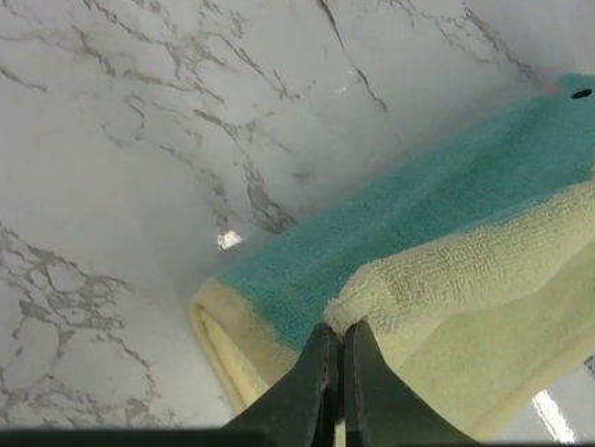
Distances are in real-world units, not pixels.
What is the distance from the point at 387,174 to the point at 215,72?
3.35 inches

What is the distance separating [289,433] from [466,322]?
194mm

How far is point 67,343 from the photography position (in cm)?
18.9

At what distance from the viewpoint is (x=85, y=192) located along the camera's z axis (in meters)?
0.19

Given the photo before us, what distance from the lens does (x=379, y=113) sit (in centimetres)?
24.5

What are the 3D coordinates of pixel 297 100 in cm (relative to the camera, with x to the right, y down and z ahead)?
(0.0, -5.0, 22.9)

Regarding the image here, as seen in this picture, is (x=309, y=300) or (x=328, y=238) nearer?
(x=309, y=300)

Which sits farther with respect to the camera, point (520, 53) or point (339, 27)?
point (520, 53)

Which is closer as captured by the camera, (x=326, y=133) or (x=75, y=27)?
(x=75, y=27)

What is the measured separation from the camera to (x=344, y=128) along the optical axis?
0.779 ft

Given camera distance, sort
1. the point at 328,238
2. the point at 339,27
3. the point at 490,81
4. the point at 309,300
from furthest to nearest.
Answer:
the point at 490,81
the point at 339,27
the point at 328,238
the point at 309,300

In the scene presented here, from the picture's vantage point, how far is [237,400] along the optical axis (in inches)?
8.31

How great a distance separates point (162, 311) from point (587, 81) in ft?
0.70

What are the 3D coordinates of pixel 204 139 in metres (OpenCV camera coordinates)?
(-0.034, -0.031, 0.211)

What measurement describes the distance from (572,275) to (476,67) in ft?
0.40

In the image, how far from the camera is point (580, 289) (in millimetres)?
287

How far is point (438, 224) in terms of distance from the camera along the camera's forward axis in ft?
0.72

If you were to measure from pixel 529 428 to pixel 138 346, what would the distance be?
21.4 centimetres

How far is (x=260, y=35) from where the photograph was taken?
222 millimetres

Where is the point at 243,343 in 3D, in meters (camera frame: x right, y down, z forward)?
(-0.018, 0.041, 0.185)

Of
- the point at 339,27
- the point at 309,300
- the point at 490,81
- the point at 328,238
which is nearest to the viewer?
the point at 309,300

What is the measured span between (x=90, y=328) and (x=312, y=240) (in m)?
0.09

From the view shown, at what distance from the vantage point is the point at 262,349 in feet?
0.61
